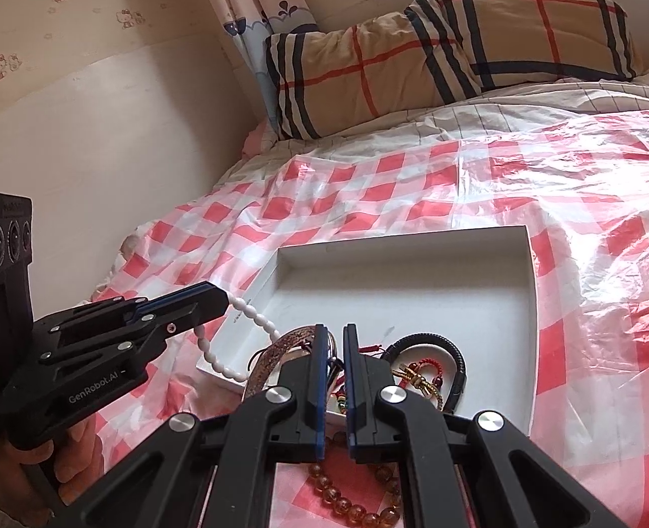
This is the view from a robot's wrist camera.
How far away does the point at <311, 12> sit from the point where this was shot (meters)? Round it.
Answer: 0.85 meters
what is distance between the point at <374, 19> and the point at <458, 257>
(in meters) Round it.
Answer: 0.87 meters
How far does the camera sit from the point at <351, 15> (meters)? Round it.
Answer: 0.81 meters
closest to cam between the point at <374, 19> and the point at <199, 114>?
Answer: The point at <374, 19>
